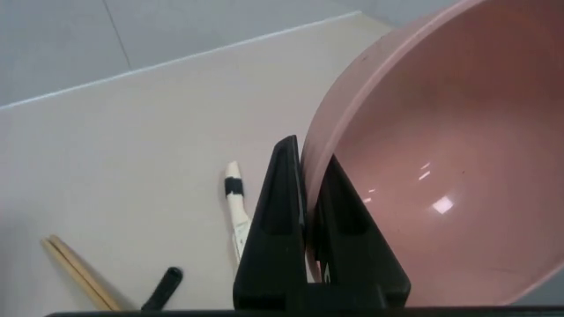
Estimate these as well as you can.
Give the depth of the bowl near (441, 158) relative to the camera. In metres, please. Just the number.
0.155
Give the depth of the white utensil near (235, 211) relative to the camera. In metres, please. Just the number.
0.347
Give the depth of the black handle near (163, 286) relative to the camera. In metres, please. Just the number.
0.285
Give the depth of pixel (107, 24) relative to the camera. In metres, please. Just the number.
0.491
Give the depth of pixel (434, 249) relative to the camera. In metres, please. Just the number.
0.154
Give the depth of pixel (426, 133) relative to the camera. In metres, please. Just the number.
0.150
